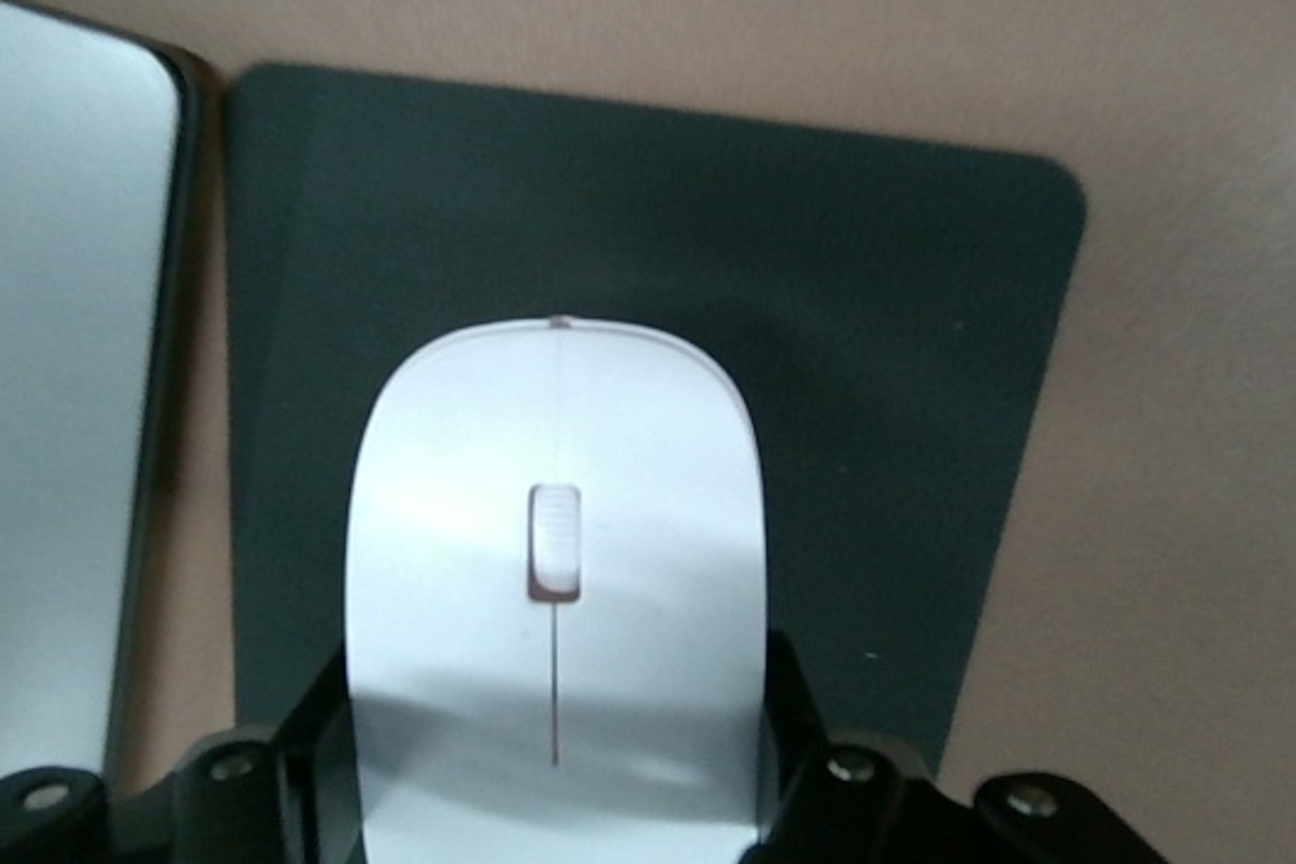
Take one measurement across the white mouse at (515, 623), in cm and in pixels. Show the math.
Real size ≈ 5.8 cm
Edge pixels: (347, 623), (764, 623)
Size in the image = 764 − 347 = 417 px
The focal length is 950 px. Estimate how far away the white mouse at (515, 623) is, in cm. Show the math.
Distance from the camera = focal length × real size / size in the image = 950 × 5.8 / 417 = 13.2 cm
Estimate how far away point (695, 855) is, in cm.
13.7
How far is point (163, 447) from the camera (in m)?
0.202
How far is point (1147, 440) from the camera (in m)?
0.181
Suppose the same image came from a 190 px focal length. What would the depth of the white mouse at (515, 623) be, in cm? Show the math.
Distance from the camera = focal length × real size / size in the image = 190 × 5.8 / 417 = 2.6 cm
